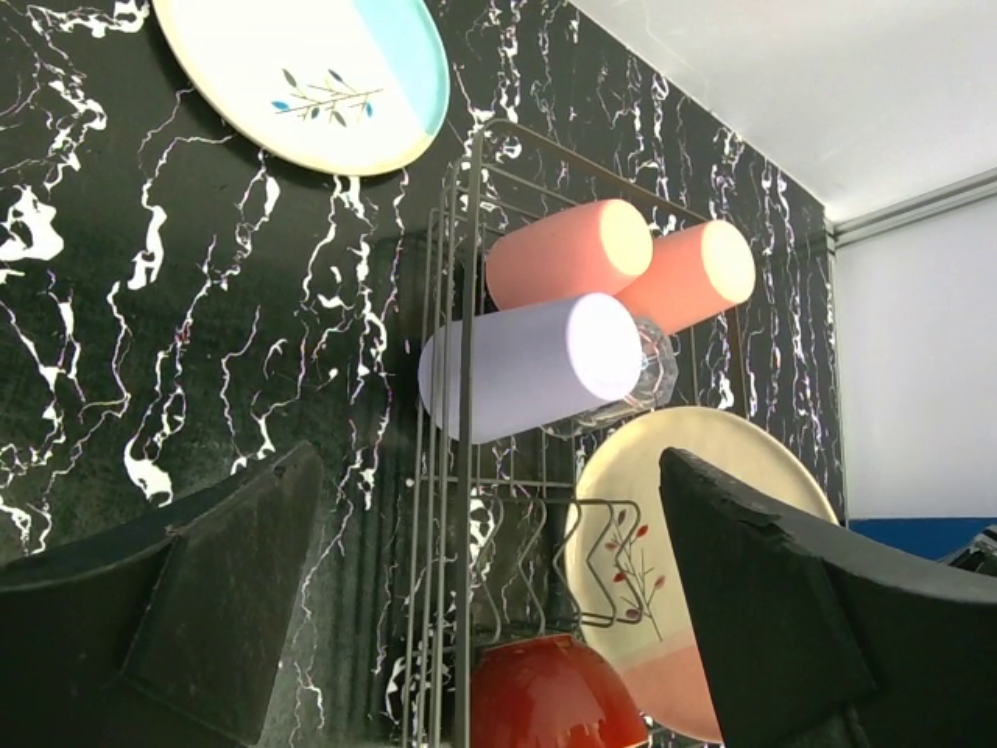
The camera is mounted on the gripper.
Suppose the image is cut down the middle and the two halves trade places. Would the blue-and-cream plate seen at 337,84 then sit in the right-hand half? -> yes
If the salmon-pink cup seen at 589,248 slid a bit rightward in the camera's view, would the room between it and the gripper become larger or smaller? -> larger
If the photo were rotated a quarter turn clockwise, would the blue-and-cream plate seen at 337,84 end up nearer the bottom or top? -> top
